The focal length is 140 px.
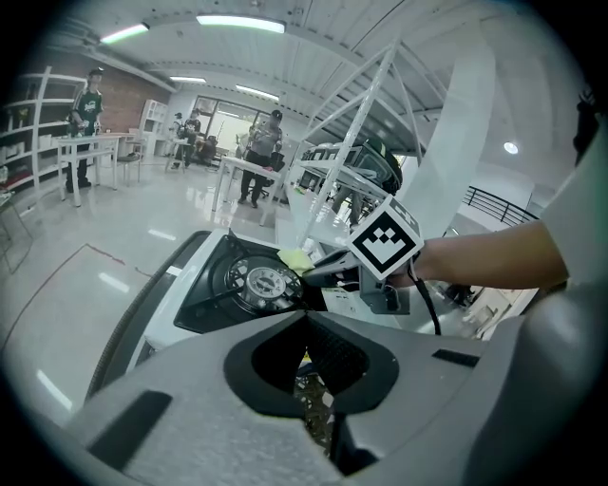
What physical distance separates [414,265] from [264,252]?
27.4cm

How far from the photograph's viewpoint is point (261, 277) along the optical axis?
0.817 feet

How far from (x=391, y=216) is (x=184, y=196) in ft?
8.778

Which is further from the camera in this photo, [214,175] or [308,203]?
[214,175]

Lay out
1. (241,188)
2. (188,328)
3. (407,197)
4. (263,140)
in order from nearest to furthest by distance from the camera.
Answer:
(188,328) → (407,197) → (263,140) → (241,188)

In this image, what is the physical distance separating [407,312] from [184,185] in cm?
331.3

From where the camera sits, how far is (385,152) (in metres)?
0.654

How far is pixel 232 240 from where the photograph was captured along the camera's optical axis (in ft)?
0.933

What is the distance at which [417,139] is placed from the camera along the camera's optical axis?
58.5 centimetres

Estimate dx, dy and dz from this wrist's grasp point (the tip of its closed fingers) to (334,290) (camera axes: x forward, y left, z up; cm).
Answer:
(17.4, -5.8, -5.2)

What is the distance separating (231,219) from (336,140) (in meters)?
1.689

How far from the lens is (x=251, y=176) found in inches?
94.72

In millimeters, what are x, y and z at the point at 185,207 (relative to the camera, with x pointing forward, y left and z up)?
(1618, 1613, 454)

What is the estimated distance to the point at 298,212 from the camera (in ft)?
4.127

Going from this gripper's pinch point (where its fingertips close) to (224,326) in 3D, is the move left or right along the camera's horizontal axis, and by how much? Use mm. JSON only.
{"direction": "left", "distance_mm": 102}

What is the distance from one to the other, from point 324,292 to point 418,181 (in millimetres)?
834

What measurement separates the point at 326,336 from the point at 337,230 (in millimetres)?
1138

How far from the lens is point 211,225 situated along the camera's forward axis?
5.088ft

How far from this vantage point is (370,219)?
0.147 m

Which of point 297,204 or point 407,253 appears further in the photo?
point 297,204

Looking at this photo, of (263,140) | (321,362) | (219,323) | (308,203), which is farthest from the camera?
(263,140)

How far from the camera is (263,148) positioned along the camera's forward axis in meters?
2.096

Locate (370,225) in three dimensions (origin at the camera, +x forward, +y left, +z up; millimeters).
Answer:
(149, -74, 17)

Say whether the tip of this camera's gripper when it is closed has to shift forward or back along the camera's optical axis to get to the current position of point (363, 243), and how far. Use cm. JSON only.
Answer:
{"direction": "forward", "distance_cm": 4.5}

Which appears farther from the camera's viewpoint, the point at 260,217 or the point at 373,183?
the point at 260,217

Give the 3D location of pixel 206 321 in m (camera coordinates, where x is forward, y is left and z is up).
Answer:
(0.138, 0.115, -0.097)

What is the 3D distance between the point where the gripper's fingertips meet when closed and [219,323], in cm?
12.3
